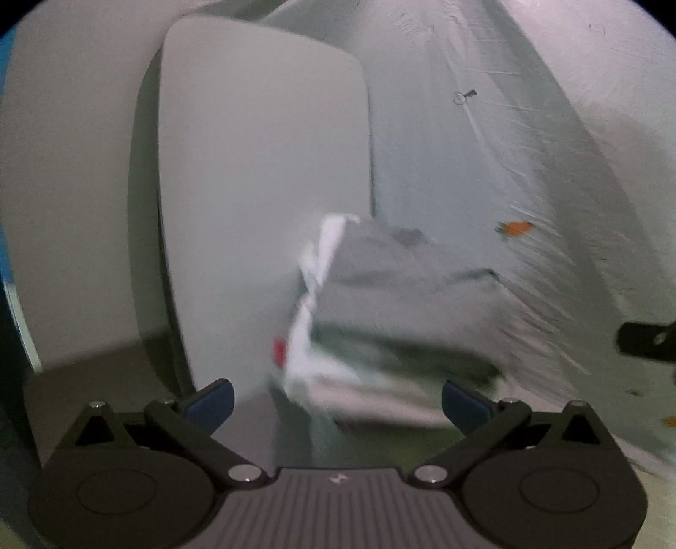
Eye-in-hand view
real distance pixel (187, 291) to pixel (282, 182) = 21.3 cm
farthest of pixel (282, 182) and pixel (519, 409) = Pixel (282, 182)
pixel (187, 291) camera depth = 39.6 cm
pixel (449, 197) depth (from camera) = 54.8 cm
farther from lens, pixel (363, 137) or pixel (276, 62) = Pixel (363, 137)
